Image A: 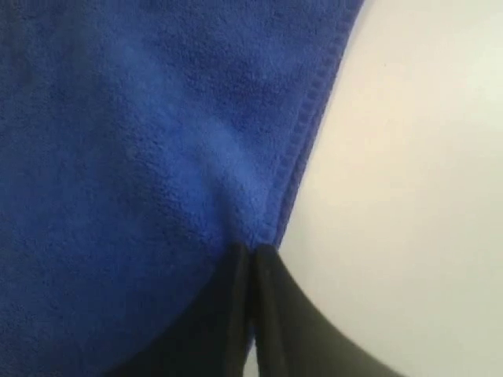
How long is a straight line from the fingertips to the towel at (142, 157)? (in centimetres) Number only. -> 5.8
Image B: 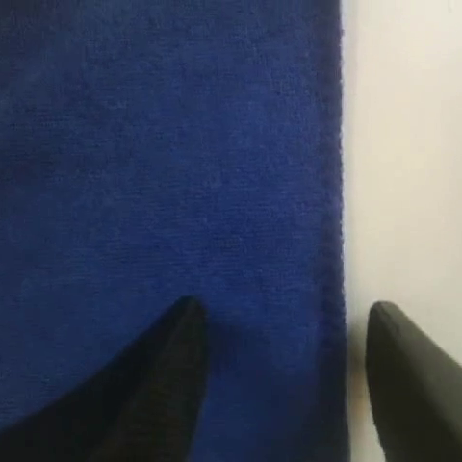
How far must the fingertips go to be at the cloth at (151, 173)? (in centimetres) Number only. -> 5.4
